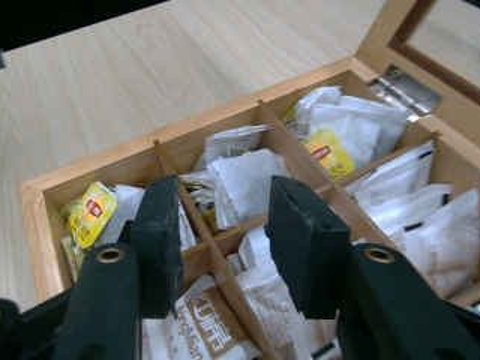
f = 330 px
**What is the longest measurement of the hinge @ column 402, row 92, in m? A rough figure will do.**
0.04 meters

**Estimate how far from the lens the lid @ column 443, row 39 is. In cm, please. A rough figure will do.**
35 centimeters

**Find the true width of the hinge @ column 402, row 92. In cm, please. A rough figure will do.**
2 centimeters

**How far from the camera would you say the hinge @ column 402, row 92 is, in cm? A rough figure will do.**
20 centimeters

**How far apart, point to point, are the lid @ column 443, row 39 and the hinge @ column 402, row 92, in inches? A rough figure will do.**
9 inches

